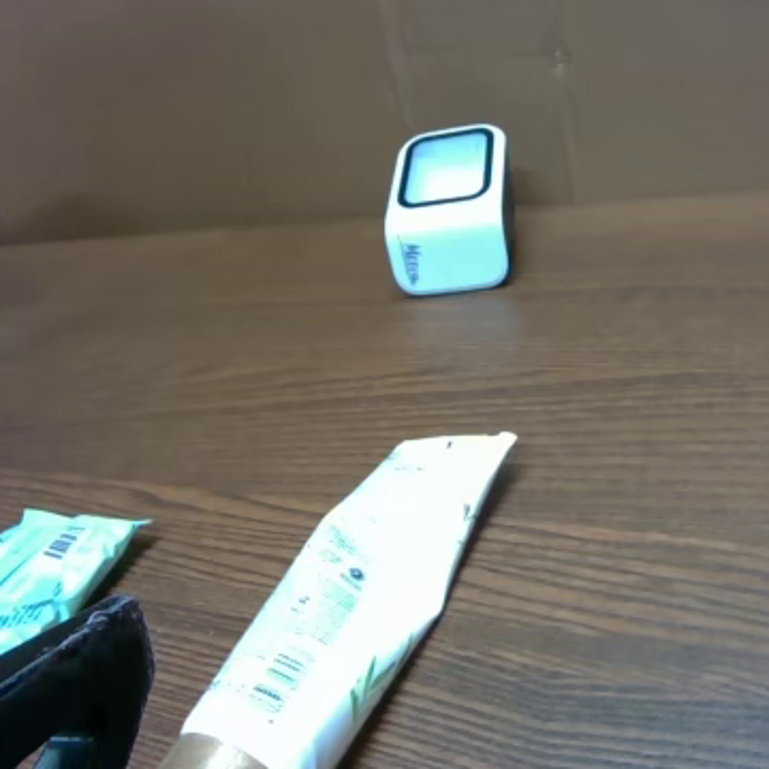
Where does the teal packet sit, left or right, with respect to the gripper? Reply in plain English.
For the teal packet, it's left.

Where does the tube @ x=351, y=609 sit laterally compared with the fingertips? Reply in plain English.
Just about 5.2 cm left.

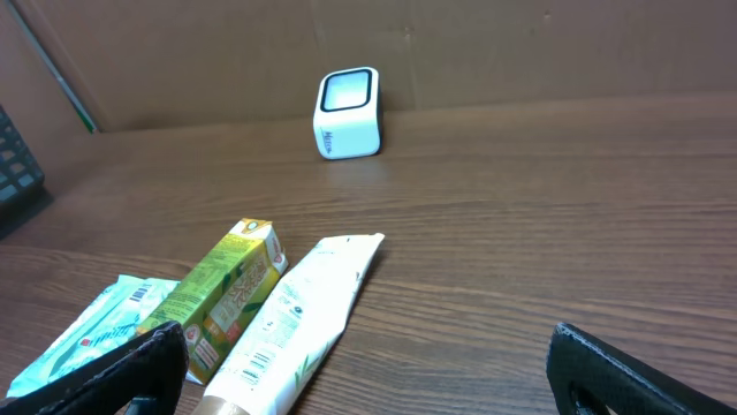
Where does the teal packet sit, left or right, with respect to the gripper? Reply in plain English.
For the teal packet, it's left.

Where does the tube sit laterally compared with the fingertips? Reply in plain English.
Just about 5.2 cm left.

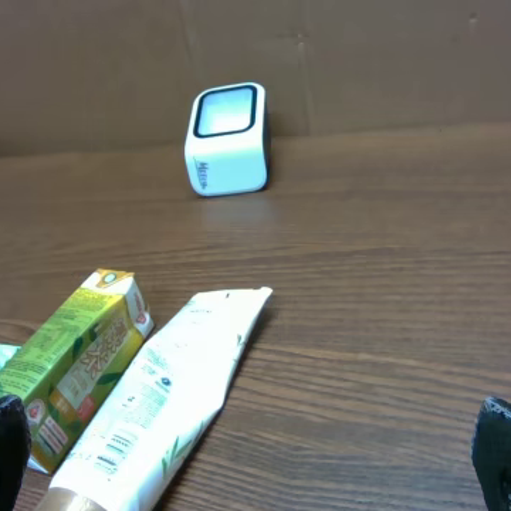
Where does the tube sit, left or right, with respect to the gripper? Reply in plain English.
For the tube, it's left.

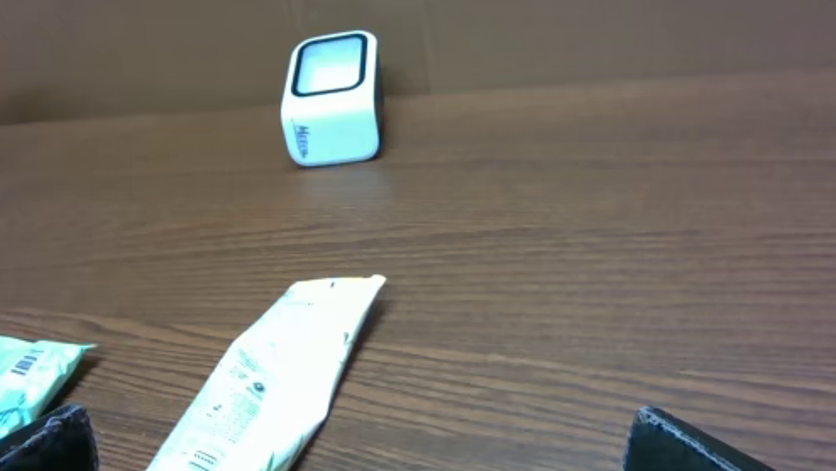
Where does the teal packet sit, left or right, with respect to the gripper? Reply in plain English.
For the teal packet, it's left.

